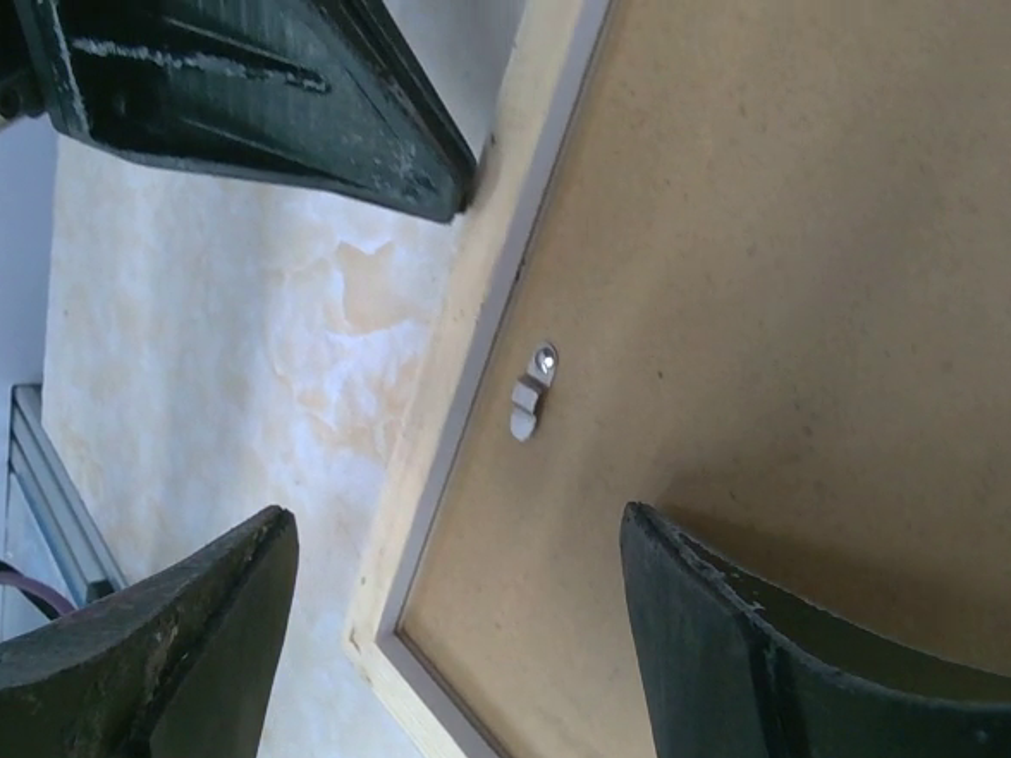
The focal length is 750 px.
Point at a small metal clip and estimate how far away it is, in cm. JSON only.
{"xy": [530, 385], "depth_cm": 17.1}
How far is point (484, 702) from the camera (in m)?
0.193
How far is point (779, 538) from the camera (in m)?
0.131
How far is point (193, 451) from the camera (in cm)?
33.5
